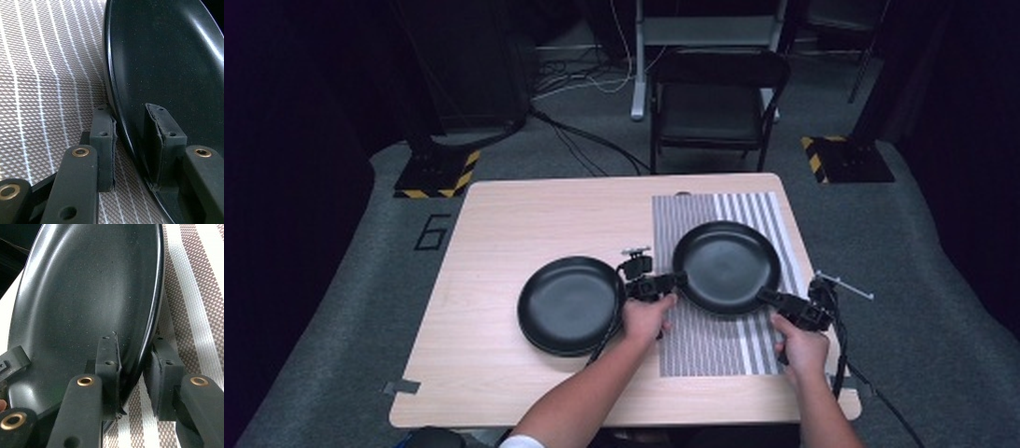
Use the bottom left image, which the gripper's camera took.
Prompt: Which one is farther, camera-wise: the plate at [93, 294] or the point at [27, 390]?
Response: the point at [27, 390]

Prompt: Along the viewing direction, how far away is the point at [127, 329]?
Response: 11.4 cm

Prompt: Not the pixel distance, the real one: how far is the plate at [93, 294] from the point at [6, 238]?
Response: 179.1 cm

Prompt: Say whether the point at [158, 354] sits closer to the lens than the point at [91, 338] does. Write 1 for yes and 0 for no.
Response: 1

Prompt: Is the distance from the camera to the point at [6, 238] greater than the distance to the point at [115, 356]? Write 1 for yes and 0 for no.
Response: 1

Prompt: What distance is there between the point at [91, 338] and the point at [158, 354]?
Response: 8.8 cm

